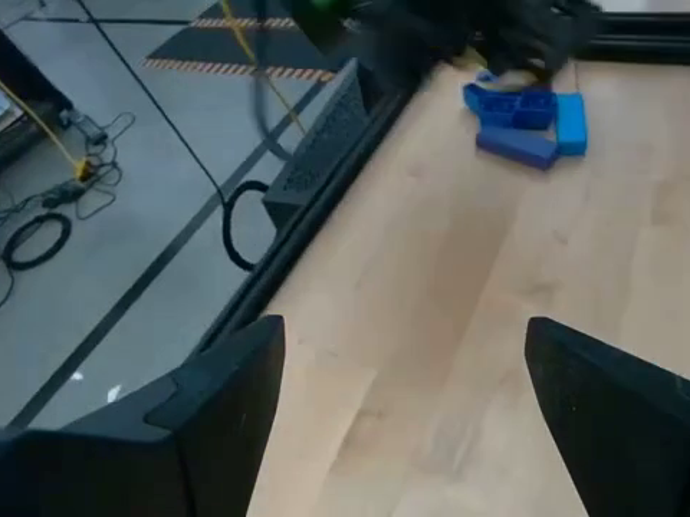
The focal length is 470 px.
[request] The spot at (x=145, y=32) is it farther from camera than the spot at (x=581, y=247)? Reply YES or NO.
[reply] YES.
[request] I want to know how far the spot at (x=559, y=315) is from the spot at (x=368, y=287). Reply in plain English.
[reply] Approximately 14.3 centimeters.
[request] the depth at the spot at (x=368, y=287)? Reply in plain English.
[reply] Looks like 37.4 centimeters.
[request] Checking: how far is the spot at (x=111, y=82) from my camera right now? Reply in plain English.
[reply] Roughly 289.2 centimeters from the viewpoint.
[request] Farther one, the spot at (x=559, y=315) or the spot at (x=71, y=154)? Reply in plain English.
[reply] The spot at (x=71, y=154) sits farther back.
